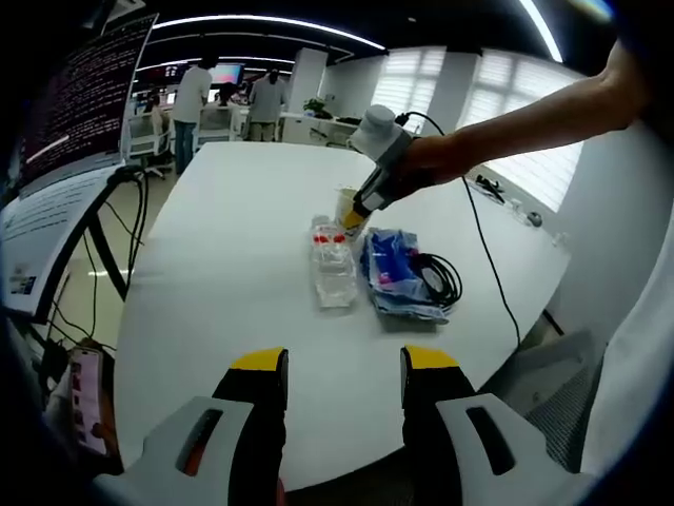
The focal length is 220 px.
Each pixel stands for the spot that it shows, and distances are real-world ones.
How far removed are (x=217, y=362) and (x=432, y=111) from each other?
12.930ft

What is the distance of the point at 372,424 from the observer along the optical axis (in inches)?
6.77

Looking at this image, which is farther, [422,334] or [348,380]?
[422,334]

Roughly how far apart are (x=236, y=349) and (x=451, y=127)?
3.540 metres

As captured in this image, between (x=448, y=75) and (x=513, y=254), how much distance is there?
3.507 m

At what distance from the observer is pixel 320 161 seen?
0.822 metres

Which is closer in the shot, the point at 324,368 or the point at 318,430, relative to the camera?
the point at 318,430

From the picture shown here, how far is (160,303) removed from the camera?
0.210m

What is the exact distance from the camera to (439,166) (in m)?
0.266

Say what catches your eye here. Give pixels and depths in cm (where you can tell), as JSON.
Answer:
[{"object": "crinkly bag", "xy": [393, 268], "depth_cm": 33.3}, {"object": "coiled cable", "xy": [437, 279]}]

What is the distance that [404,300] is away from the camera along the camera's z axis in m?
0.300

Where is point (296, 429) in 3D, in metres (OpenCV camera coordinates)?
(-0.044, 0.164, 0.154)

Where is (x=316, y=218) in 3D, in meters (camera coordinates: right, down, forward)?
(-0.048, -0.056, 0.383)

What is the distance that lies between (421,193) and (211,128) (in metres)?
2.447

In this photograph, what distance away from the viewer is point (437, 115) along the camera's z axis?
282.3 centimetres

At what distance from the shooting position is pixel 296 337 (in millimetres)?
237

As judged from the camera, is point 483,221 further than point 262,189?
Yes

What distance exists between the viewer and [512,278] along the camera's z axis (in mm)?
469
